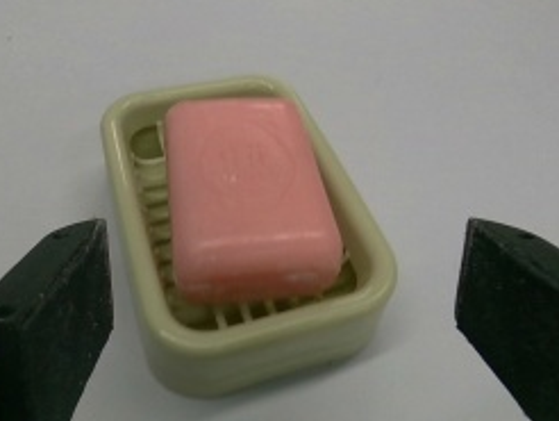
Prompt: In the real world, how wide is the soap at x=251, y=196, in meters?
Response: Best guess: 0.05m.

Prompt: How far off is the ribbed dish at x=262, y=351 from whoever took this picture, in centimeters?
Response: 15cm from the camera.

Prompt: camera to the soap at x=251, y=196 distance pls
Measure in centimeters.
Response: Its depth is about 16cm.

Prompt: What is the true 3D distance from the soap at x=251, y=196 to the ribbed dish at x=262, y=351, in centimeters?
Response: I'd say 5cm.

